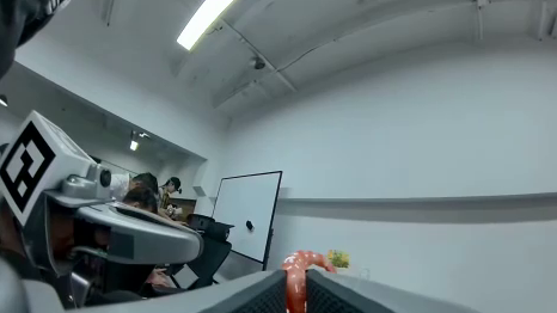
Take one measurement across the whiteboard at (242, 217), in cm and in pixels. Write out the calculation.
Actual size ≈ 79.1 cm
Opposite edges: (235, 252), (251, 174)
Apparent size = √((251 - 235)² + (252 - 174)²) = 80 px
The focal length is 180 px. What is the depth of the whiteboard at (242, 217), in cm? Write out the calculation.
Depth = focal length × actual size / apparent size = 180 × 79.1 / 80 = 178.0 cm
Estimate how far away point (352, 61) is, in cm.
156.9
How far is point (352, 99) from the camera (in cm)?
152.1
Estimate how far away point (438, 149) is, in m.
1.001
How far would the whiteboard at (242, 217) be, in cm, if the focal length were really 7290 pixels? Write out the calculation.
Depth = focal length × actual size / apparent size = 7290 × 79.1 / 80 = 7208.0 cm
